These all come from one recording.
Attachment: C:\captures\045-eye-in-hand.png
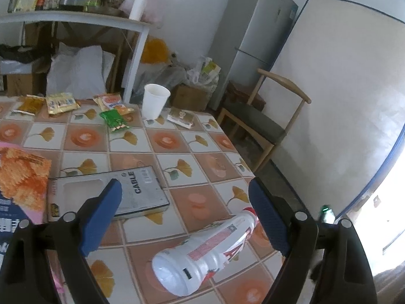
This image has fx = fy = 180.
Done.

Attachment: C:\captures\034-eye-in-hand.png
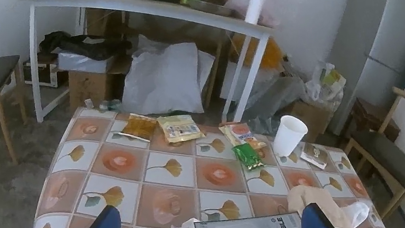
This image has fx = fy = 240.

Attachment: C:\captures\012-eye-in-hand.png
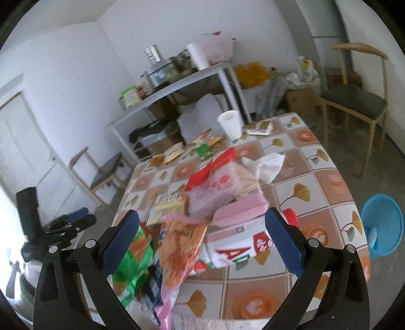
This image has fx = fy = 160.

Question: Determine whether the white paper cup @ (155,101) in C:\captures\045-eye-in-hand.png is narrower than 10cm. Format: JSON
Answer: {"estimate": true}

